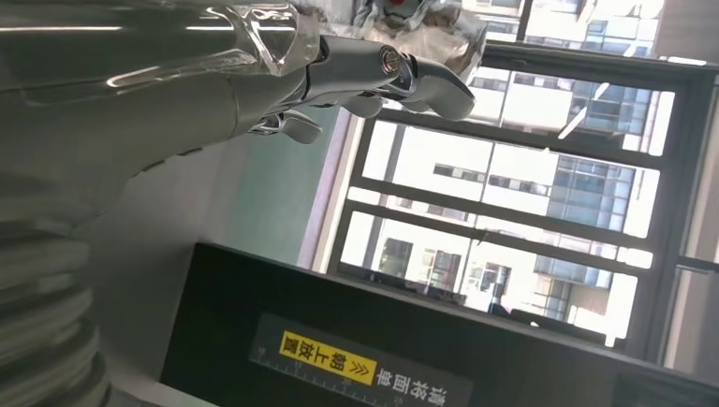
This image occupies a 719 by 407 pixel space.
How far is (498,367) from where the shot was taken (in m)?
0.331

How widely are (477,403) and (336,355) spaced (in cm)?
13.0

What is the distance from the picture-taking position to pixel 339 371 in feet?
1.198

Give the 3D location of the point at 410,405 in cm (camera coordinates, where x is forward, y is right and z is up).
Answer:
(34.4, 4.4, -17.6)

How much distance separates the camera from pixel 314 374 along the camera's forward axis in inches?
14.60

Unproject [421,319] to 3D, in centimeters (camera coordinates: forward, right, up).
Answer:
(35.5, 5.6, -10.3)

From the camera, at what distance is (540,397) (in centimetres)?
31.9

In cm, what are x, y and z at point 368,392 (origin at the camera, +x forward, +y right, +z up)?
(35.5, 0.8, -16.9)

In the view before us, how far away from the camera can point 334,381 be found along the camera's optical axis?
1.197 ft

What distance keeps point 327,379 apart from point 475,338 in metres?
0.139

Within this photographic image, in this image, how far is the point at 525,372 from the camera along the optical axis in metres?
0.326

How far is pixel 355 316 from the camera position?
37.1cm

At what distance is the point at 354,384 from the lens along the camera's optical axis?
360mm

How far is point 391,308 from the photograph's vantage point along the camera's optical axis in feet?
1.194
